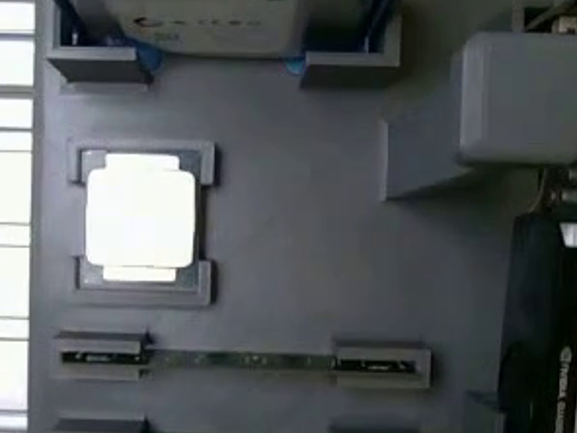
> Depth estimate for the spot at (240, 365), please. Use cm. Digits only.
30.8
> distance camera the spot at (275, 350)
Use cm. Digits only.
30.9
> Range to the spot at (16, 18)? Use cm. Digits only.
31.8
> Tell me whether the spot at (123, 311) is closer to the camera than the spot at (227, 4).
No
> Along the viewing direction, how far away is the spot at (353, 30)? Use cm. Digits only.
27.7
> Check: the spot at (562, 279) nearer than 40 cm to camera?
Yes
